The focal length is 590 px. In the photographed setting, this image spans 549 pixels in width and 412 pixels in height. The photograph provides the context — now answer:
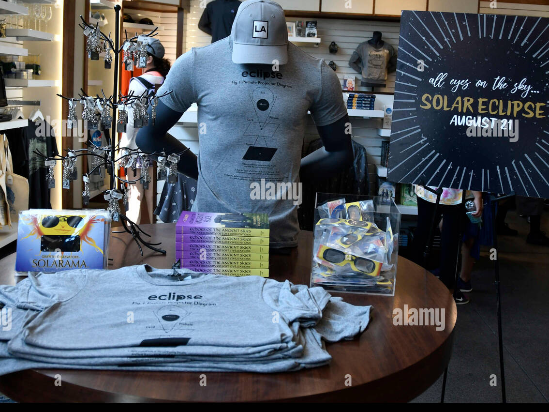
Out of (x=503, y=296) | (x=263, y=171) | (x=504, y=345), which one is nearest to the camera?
(x=263, y=171)

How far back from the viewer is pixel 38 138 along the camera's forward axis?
4.92 m

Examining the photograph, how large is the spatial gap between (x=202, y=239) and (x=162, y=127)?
0.67 m

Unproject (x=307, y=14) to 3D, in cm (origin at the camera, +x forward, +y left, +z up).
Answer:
(693, -39, 225)

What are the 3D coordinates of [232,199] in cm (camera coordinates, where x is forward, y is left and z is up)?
(184, 13, 2)

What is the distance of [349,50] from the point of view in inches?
283

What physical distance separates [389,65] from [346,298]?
6053mm

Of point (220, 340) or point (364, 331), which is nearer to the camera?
point (220, 340)

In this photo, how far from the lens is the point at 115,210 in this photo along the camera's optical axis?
1.63 m

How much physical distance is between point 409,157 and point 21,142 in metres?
3.50

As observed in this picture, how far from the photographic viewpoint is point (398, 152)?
217cm

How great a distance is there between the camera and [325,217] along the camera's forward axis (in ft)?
5.16

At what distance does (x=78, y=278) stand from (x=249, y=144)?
2.38ft

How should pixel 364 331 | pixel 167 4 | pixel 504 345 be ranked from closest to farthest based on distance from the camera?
pixel 364 331 < pixel 504 345 < pixel 167 4

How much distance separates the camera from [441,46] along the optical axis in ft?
6.86

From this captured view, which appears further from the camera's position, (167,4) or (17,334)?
(167,4)

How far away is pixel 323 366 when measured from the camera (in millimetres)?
1077

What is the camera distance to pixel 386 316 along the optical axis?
1329 mm

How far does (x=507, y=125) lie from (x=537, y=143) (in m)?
0.12

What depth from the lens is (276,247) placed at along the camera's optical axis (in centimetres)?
180

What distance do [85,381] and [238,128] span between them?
1008 mm

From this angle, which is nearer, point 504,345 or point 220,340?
point 220,340

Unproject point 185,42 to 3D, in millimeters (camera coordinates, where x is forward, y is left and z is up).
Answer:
(7253, 1090, 2014)
